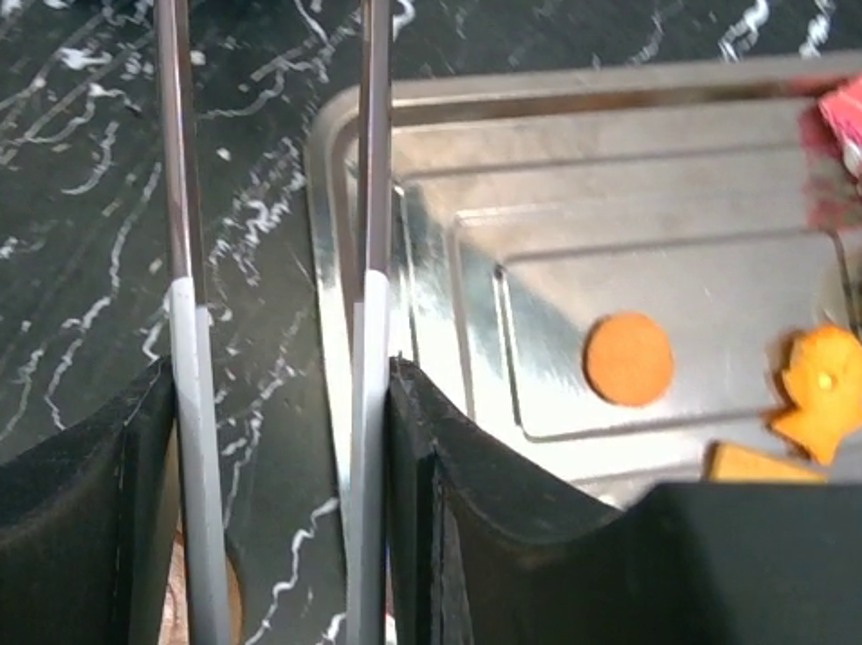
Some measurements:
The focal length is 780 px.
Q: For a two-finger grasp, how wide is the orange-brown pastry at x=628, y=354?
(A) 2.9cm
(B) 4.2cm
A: B
